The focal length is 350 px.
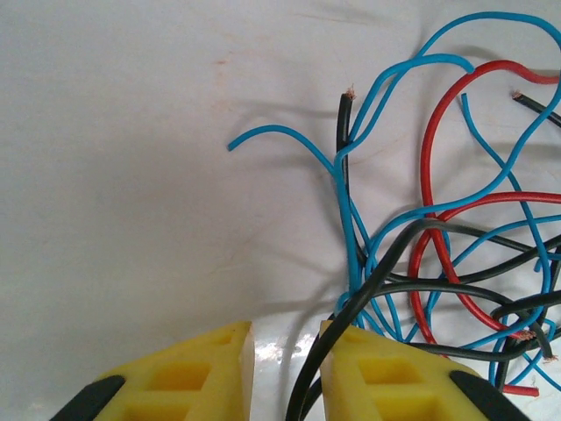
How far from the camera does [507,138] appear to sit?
138 mm

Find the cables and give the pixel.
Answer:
[423,175]

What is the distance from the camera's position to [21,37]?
3.10 inches

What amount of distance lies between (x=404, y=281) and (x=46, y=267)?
0.103m

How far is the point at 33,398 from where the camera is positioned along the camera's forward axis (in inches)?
3.42

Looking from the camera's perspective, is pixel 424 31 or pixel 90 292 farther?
pixel 424 31

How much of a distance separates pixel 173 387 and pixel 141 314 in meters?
0.031

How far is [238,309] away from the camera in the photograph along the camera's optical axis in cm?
10.4

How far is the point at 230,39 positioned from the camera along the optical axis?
3.77 inches

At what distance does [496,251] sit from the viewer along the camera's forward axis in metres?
0.142

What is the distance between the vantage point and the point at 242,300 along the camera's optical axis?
10.4 centimetres

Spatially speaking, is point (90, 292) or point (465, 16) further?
point (465, 16)

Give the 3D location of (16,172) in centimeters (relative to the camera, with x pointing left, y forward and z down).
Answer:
(6.3, 8.1, -0.9)

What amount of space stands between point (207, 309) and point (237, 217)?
1.11 inches

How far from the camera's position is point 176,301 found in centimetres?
9.7

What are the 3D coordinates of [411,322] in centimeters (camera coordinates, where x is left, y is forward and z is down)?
(-4.9, 12.9, 4.2)

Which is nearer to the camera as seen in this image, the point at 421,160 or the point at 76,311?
the point at 76,311
